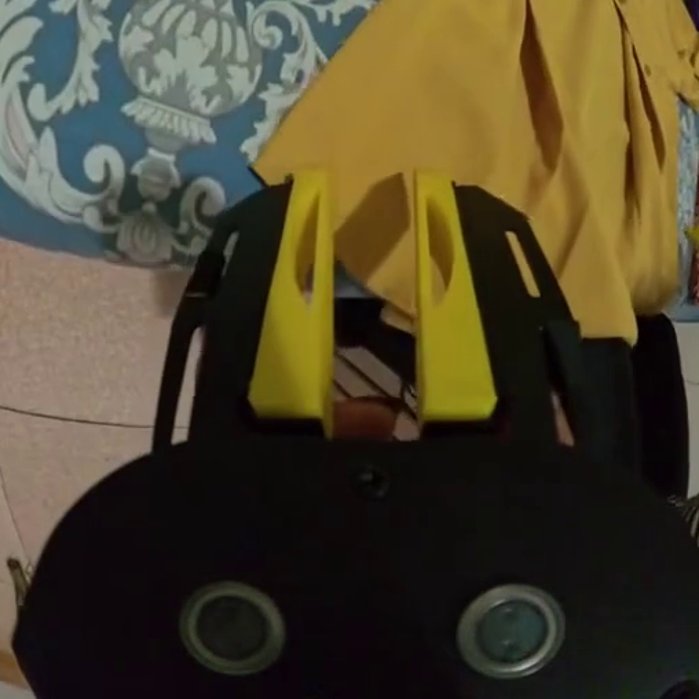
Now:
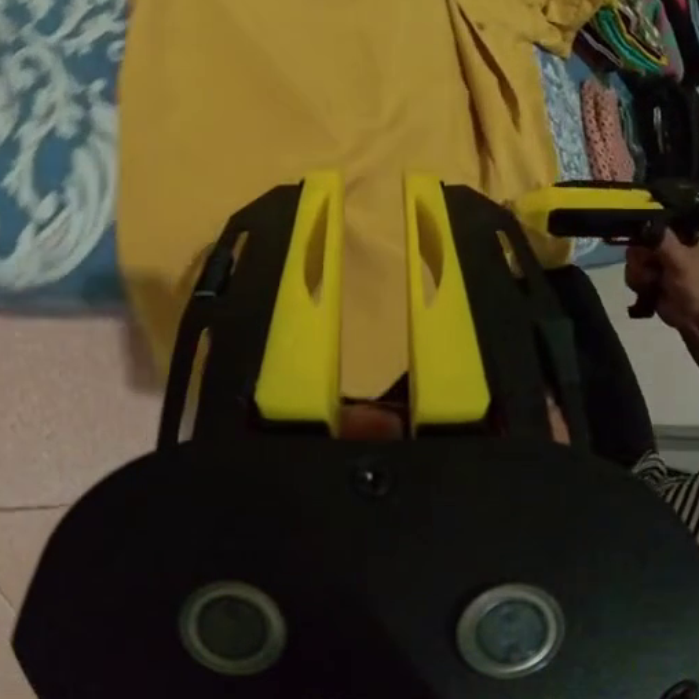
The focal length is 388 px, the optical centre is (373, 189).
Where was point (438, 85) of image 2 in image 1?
[608, 125]
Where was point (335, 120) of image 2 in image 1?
[535, 145]
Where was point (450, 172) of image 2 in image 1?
[604, 212]
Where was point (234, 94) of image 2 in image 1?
[465, 102]
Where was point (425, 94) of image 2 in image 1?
[599, 132]
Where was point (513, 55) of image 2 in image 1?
[665, 104]
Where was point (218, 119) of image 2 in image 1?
[450, 124]
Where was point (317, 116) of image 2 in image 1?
[523, 138]
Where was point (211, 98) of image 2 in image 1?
[447, 102]
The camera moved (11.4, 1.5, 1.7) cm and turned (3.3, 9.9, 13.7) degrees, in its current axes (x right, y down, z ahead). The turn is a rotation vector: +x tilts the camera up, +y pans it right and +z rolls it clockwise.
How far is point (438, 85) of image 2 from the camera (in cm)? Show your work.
Same point in image 1: (608, 125)
Lens distortion: too large to triangulate
Estimated depth ≈ 46.3 cm
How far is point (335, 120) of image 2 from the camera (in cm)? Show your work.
Same point in image 1: (535, 145)
Lens distortion: too large to triangulate
Estimated depth ≈ 34.7 cm
